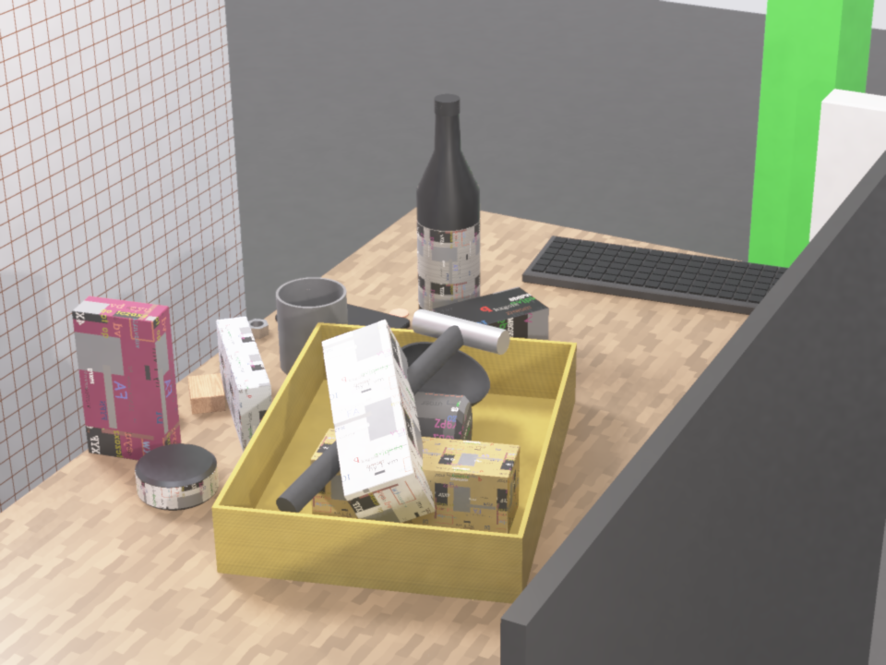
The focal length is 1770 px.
Query: In this picture, how far from the camera is the box @ (126, 376)? (in centimeters) Round it.
Result: Around 187 centimetres
Query: Which sits in front relative to the camera, the bottle @ (448, 217) or pixel (363, 549)?
Result: Pixel (363, 549)
Query: Quick one: depth of the keyboard @ (652, 274)? (in centimeters) Round it.
Result: Around 228 centimetres
Query: I want to know how far the block @ (207, 393) is from the camera. (in centimeters) Round it.
Result: Around 200 centimetres
